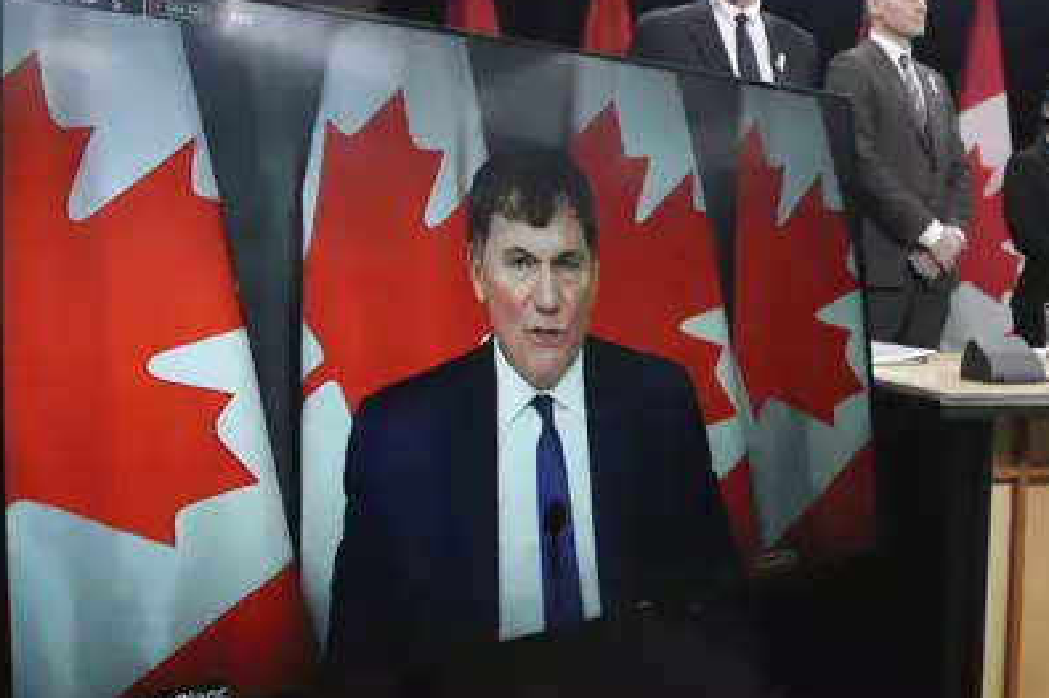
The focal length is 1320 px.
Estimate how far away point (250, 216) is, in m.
1.815
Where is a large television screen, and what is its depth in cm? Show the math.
Location: (394, 343)
Edges: (3, 359), (856, 319)
Apparent size = sqrt((856 - 3)^2 + (359 - 319)^2) = 854 px
True size: about 125.0 cm
Distance = focal length * true size / apparent size = 1320 * 125.0 / 854 = 193.2 cm
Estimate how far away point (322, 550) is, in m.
1.873
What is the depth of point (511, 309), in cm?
210.4
